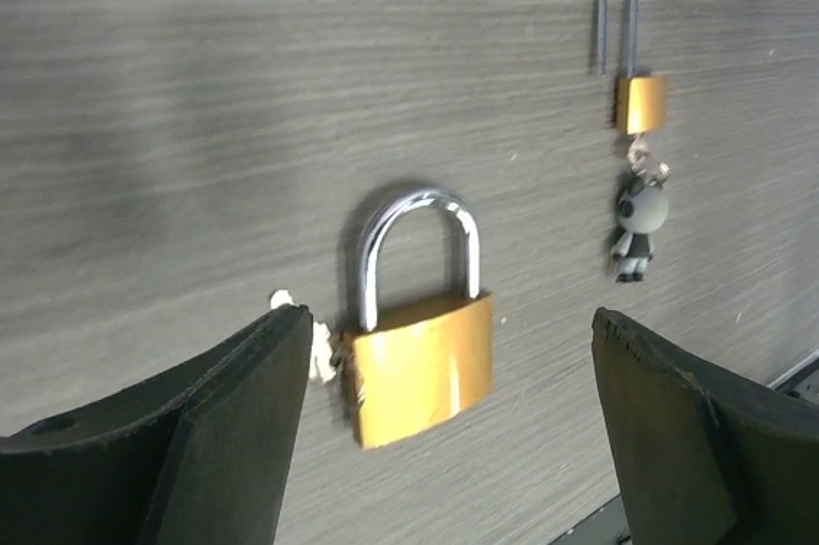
Question: Longest side of the padlock seen at (423, 354) — how long? Answer in cm. Format: JSON
Answer: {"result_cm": 9.9}

Question: What depth does the camera see the silver shackle seen at (426, 197) at? Answer in cm. Format: JSON
Answer: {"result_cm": 21.7}

Question: Checking: how far is the padlock seen at (423, 354) from the silver shackle seen at (426, 197)? Answer in cm. Format: JSON
Answer: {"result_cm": 6.2}

